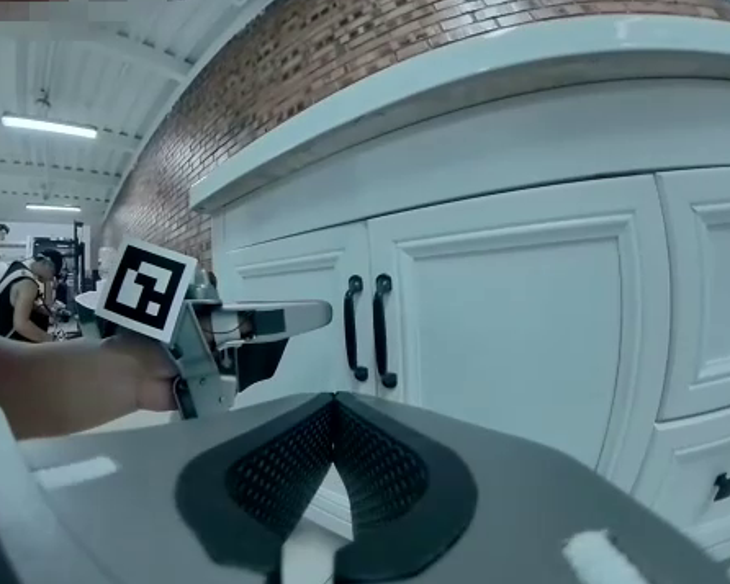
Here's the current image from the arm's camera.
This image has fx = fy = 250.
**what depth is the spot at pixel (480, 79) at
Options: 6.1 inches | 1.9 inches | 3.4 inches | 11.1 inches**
6.1 inches

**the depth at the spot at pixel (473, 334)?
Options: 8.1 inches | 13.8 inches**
8.1 inches

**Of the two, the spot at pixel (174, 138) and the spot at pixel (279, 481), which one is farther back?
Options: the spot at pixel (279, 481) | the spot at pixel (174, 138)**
the spot at pixel (174, 138)

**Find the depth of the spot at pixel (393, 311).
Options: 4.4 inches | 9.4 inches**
9.4 inches

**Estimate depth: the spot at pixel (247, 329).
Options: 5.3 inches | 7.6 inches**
7.6 inches

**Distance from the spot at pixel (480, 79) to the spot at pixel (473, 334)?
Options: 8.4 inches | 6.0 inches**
8.4 inches

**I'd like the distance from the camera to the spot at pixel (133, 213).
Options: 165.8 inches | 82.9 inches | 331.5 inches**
82.9 inches

